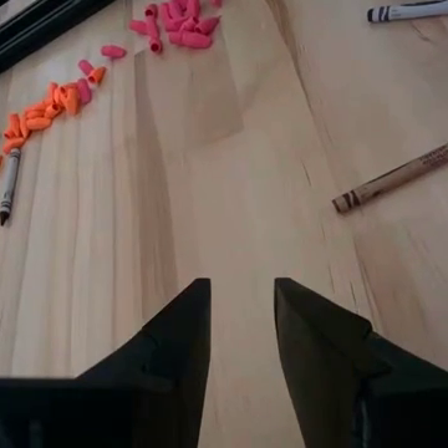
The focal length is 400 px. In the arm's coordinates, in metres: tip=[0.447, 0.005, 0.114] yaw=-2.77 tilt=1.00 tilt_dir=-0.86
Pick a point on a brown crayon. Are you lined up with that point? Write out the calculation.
Brown crayon: pixel (416, 167)
Where the gripper would land, going straight down: (345, 378)
Gap right in the picture ≈ 0.059 m
Gap up in the picture ≈ 0.102 m
Picture right, in the arm's axes = (cos(yaw), sin(yaw)) = (cos(-2.77), sin(-2.77)) = (-0.932, -0.363)
Picture up, in the arm's axes = (-sin(yaw), cos(yaw)) = (0.363, -0.932)
Move = gap right × picture right + gap up × picture up = 0.059 × (-0.932, -0.363) + 0.102 × (0.363, -0.932) = (-0.018, -0.116) m
New position = tip + move = (0.447, 0.005) + (-0.018, -0.116) = (0.429, -0.111) m
Length of the move = √((-0.018)² + (-0.116)²) = 0.117 m
Lined up (within 0.02 m)? 0.117 ≥ 0.02, so no
